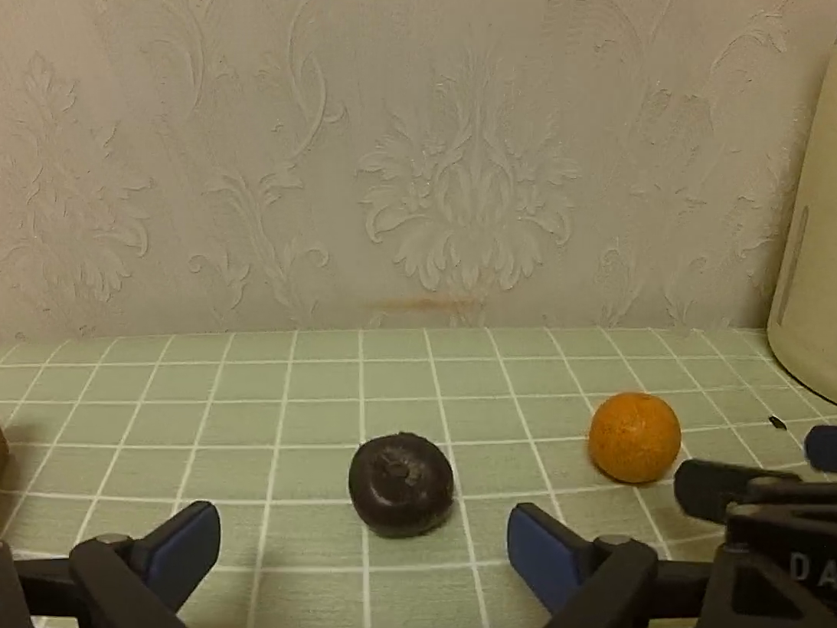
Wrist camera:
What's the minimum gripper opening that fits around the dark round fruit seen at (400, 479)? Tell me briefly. About 38 millimetres.
